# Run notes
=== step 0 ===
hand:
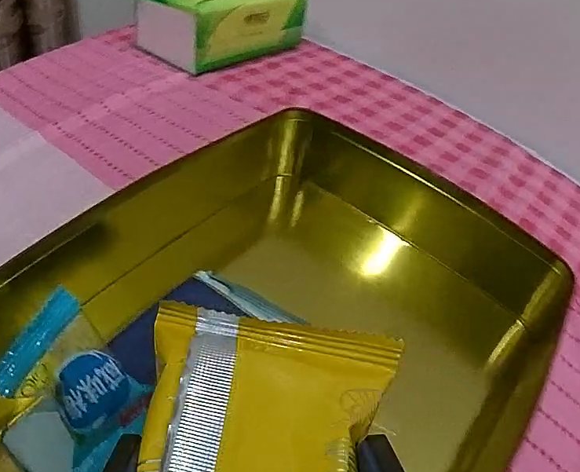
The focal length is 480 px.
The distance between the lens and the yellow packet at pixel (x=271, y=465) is 9.7 centimetres.
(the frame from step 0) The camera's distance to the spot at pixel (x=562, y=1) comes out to 30.8 centimetres.
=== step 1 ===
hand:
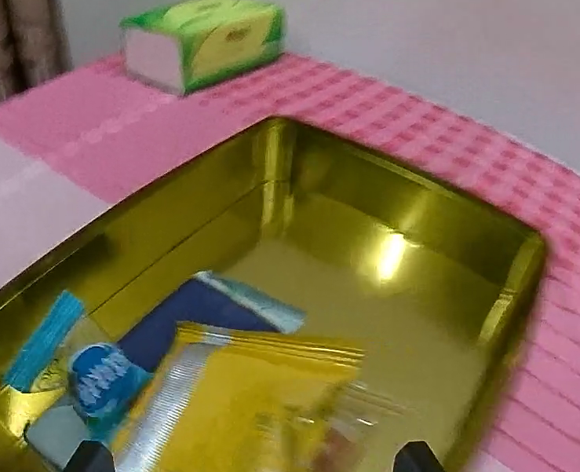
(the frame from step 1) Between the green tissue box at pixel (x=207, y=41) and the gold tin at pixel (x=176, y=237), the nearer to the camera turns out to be the gold tin.
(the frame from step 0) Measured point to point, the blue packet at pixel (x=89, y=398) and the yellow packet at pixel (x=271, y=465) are 6.6 centimetres apart.
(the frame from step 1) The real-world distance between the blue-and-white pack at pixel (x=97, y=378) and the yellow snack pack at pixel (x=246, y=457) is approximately 5.8 centimetres.
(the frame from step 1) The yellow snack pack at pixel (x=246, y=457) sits 13.0 centimetres from the camera.
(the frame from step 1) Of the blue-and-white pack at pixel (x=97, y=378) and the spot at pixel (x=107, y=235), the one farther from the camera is the spot at pixel (x=107, y=235).
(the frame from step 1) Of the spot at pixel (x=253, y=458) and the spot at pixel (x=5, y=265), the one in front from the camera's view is the spot at pixel (x=253, y=458).
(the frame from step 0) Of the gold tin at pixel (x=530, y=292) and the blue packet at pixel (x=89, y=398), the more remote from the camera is the gold tin.
